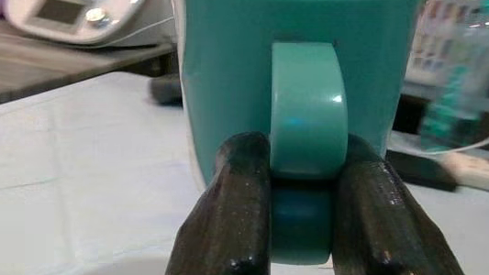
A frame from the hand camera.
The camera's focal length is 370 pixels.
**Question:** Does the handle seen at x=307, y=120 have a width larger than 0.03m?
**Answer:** no

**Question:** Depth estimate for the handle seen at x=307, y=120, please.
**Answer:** 2.9in

